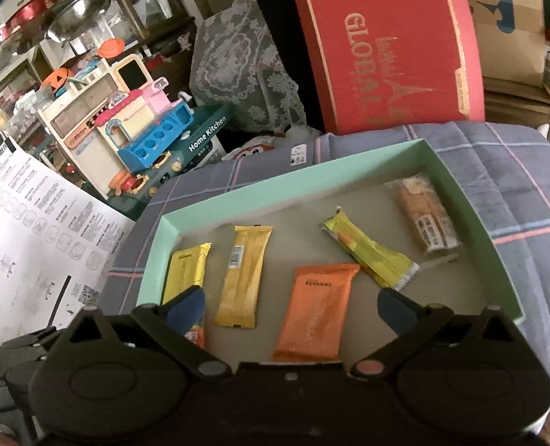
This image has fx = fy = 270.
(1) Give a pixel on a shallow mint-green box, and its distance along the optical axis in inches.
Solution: (280, 188), 13.5 inches
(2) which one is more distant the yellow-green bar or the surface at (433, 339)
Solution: The yellow-green bar is further.
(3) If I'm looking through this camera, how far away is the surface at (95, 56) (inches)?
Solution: 27.5 inches from the camera.
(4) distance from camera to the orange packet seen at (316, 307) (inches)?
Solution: Depth: 9.4 inches.
